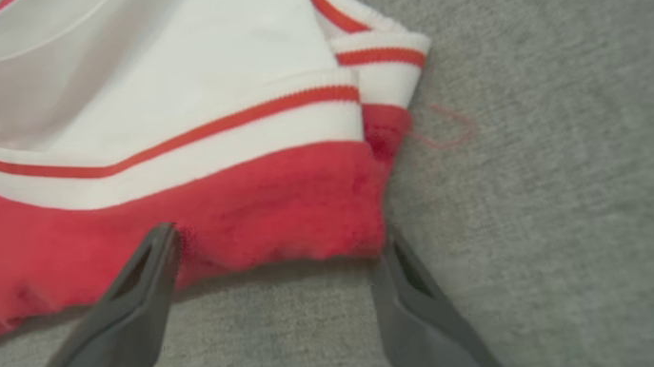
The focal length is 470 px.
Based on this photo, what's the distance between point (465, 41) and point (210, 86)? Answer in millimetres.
The distance is about 62 mm.
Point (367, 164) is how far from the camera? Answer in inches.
I'd estimate 3.6 in.
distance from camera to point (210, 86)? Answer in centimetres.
12.4 cm, roughly.
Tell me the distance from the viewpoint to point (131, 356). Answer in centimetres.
I'd say 7.4 cm.
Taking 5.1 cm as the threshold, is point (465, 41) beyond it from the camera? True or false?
True
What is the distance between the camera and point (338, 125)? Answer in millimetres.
90 mm, roughly.
